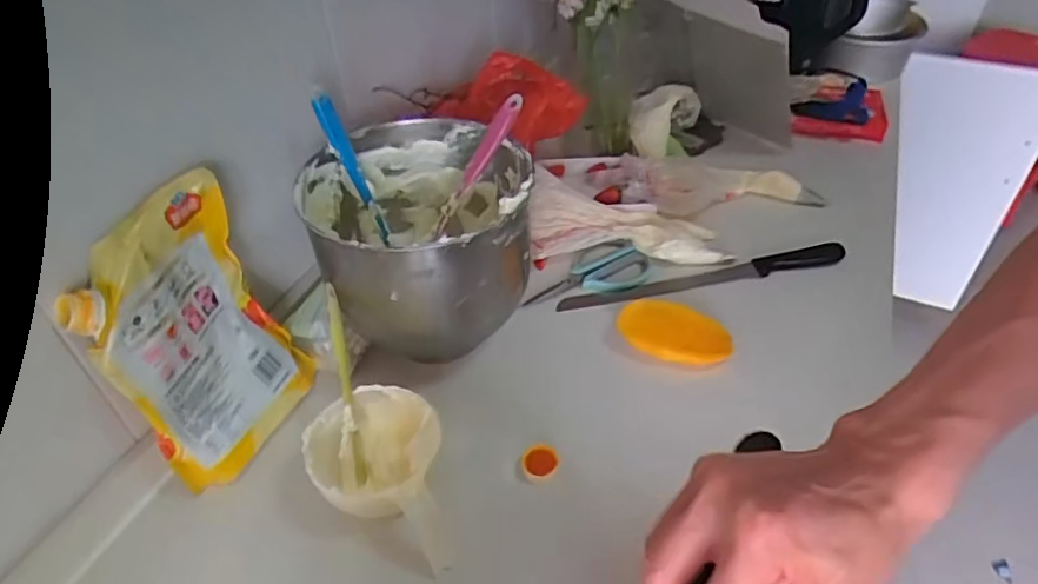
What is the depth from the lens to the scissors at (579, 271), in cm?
84.5
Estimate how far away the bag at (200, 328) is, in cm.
61.2
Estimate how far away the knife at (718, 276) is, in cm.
83.7
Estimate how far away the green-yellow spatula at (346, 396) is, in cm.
61.6
